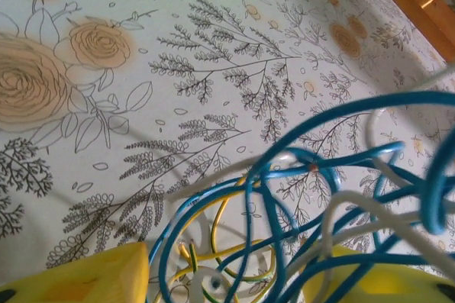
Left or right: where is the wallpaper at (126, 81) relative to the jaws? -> left
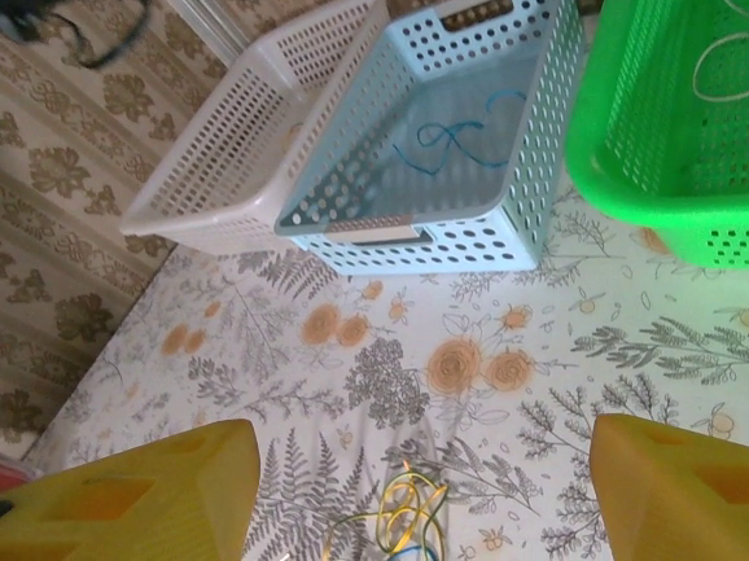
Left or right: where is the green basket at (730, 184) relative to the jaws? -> right
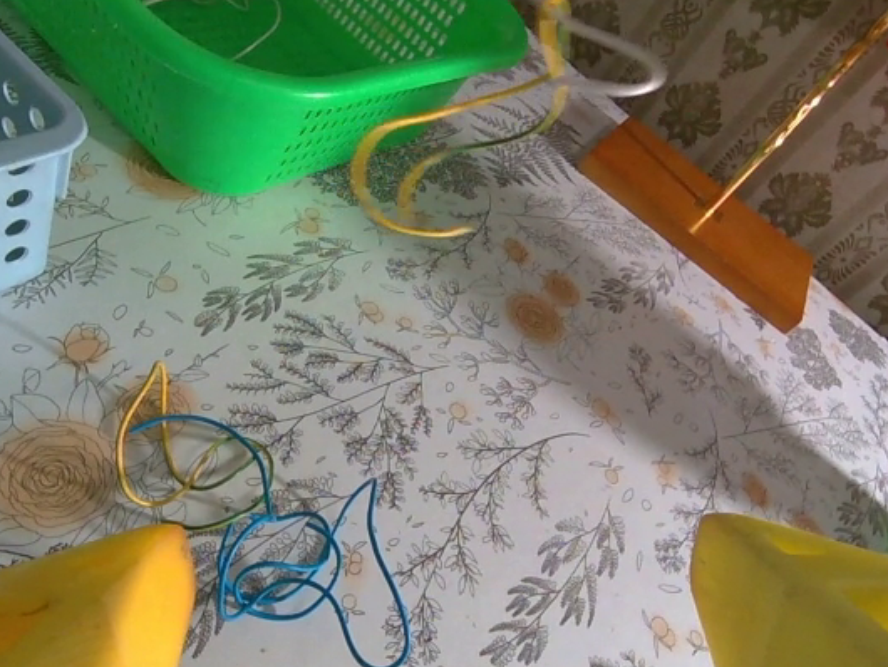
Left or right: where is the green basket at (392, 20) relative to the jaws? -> left
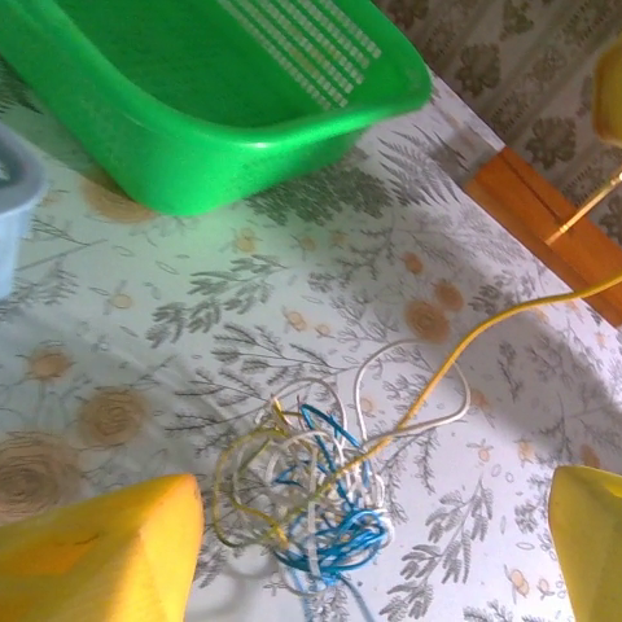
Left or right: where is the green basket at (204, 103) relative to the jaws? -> left
